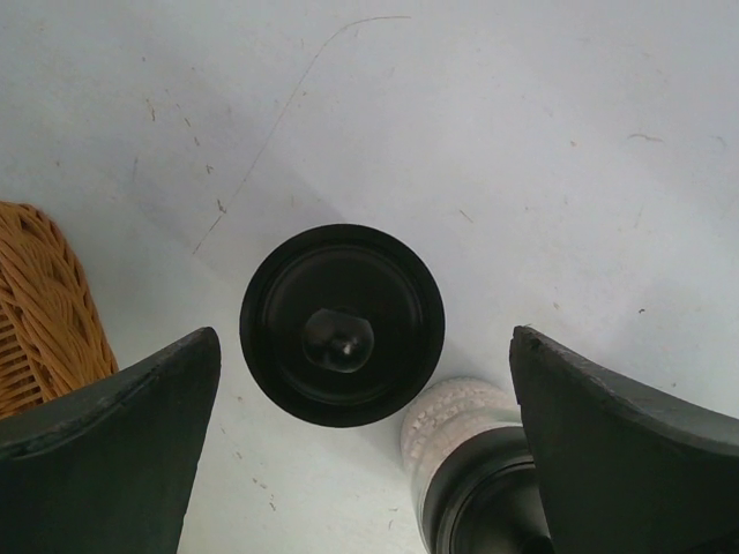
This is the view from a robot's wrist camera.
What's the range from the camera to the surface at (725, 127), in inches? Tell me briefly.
The distance from the camera to the surface at (725, 127) is 10.4 in.

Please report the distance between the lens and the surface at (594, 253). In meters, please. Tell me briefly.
The surface at (594, 253) has a depth from the camera of 0.260 m.

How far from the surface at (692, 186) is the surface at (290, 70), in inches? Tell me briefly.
The Euclidean distance from the surface at (290, 70) to the surface at (692, 186) measures 8.7 in.

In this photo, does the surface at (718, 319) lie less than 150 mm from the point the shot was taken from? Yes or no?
No

